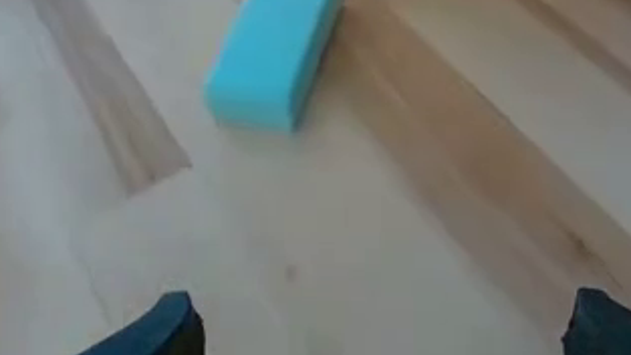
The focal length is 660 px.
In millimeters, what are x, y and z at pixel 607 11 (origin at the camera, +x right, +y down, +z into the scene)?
(101, -57, 226)

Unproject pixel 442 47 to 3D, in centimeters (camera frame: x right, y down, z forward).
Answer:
(4.4, -4.4, 22.6)

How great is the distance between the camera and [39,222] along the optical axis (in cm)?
20.5

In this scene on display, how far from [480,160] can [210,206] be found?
0.083 m

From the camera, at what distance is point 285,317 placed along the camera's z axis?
176 mm

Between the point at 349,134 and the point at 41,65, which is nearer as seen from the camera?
the point at 349,134

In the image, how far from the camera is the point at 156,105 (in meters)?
0.227

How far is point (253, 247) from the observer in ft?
0.625

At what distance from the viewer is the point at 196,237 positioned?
0.195 meters

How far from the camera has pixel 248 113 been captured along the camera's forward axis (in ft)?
0.698

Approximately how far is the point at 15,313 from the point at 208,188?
0.219 ft

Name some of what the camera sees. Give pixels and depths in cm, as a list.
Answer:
- teal block [275,17]: 22.0 cm

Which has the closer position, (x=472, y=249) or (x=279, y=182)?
(x=472, y=249)

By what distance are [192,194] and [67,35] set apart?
0.096 meters

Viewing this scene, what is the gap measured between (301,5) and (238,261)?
0.295 ft

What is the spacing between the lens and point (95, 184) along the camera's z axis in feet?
0.691

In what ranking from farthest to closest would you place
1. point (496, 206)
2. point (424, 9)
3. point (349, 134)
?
point (424, 9) > point (349, 134) > point (496, 206)

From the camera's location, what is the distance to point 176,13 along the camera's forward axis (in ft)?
0.827
